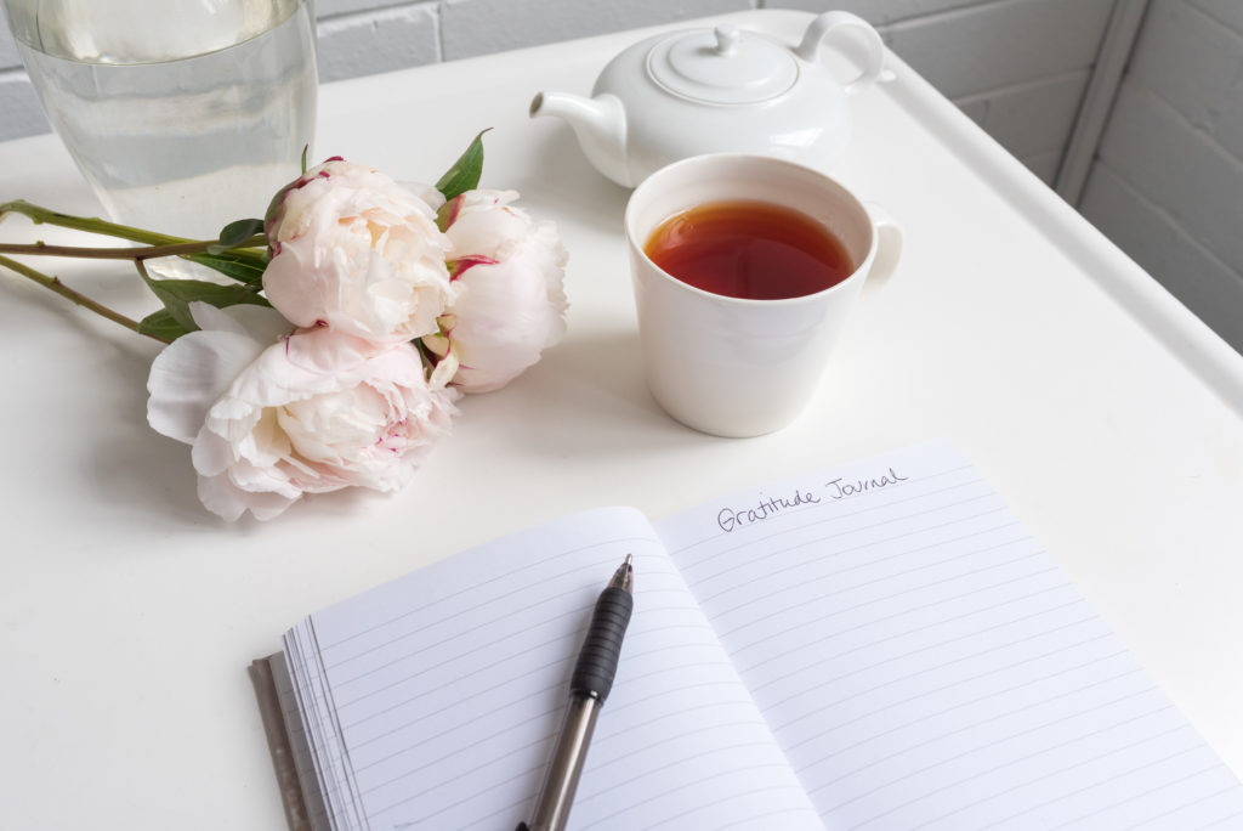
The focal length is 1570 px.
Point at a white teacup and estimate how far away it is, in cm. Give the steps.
Pixel: (737, 332)
Edge pixels: (703, 429), (792, 163)
Size in the image = sqrt((792 - 703)^2 + (429 - 163)^2) = 280 px
Real size: about 10.7 cm
Depth = focal length * real size / size in the image = 1570 * 10.7 / 280 = 60.0 cm
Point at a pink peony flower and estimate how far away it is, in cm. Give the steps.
Pixel: (291, 410)
Edge pixels: (152, 397), (448, 424)
Size in the image = sqrt((448 - 152)^2 + (424 - 397)^2) = 297 px
Real size: about 10.6 cm
Depth = focal length * real size / size in the image = 1570 * 10.6 / 297 = 56.0 cm
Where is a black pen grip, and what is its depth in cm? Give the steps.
Pixel: (603, 644)
Edge pixels: (586, 693), (619, 588)
Size in the image = sqrt((619 - 586)^2 + (693 - 588)^2) = 110 px
Real size: about 3.6 cm
Depth = focal length * real size / size in the image = 1570 * 3.6 / 110 = 51.4 cm
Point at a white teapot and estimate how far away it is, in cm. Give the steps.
Pixel: (718, 99)
Edge pixels: (533, 116), (879, 73)
Size in the image = sqrt((879 - 533)^2 + (116 - 73)^2) = 349 px
Real size: about 15.5 cm
Depth = focal length * real size / size in the image = 1570 * 15.5 / 349 = 69.7 cm
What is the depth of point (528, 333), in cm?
59.1
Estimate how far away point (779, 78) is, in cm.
70.5
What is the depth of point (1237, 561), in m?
0.577
